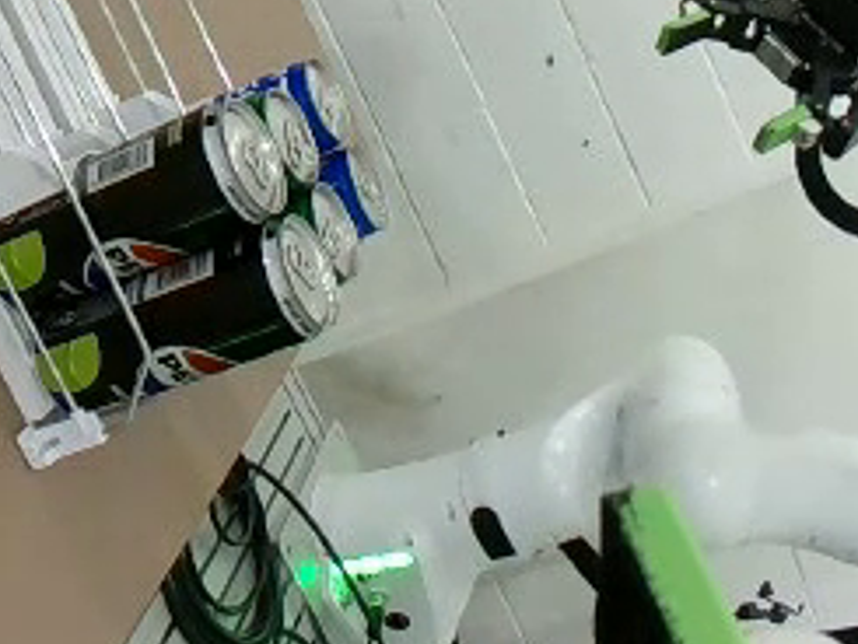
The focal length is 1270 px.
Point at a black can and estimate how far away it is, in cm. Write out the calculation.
Location: (173, 194)
Opposite edges: (105, 153), (157, 268)
Size in the image = √((157 − 105)² + (268 − 153)²) = 126 px
Real size ≈ 5.4 cm
Depth = focal length × real size / size in the image = 1270 × 5.4 / 126 = 54.4 cm
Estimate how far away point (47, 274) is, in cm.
55.3
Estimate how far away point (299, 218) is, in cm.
58.9
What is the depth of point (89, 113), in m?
0.721
